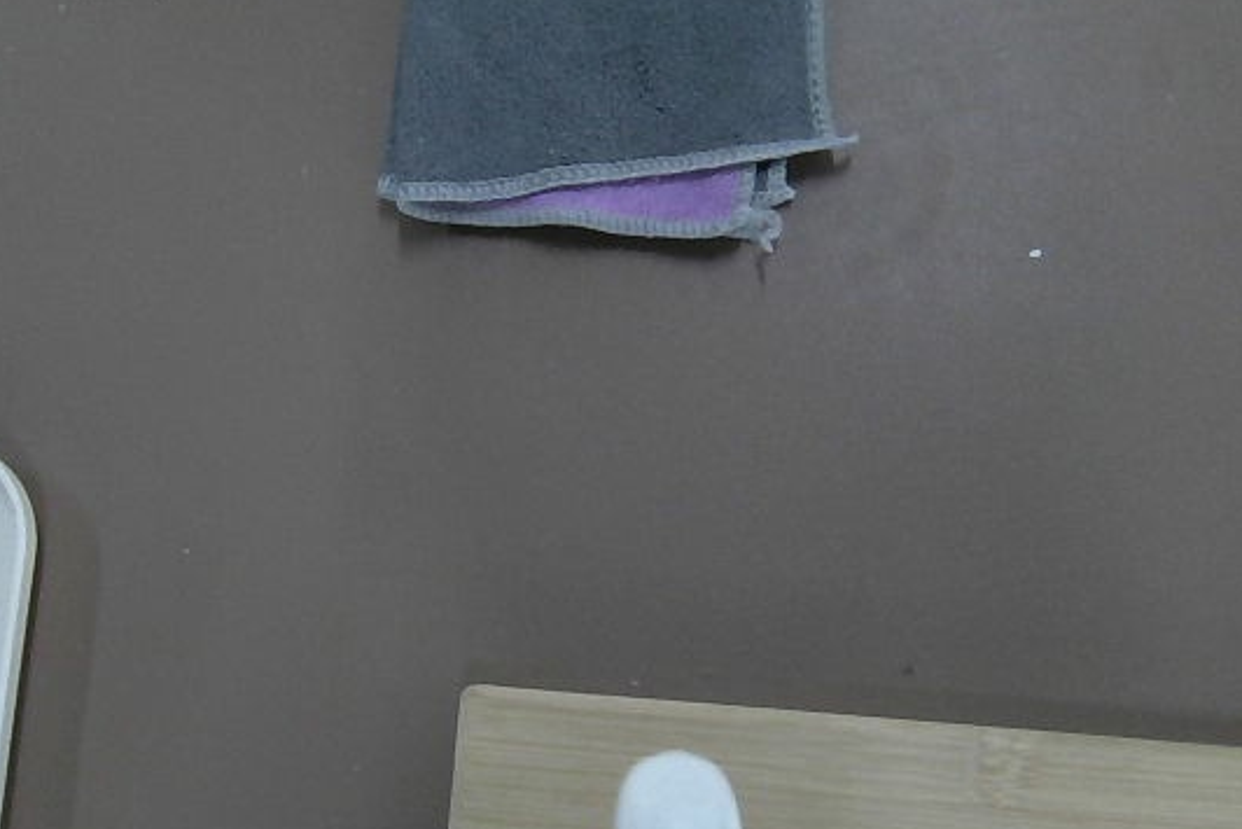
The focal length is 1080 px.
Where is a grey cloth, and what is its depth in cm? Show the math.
Position in the image: (531, 89)
Opposite edges: (395, 101), (827, 101)
Apparent span = 827 - 395 = 432 px
Physical span ≈ 12.9 cm
Depth = focal length · physical span / apparent span = 1080 · 12.9 / 432 = 32.2 cm
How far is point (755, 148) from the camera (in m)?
0.312
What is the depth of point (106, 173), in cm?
35.2
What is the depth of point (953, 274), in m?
0.308
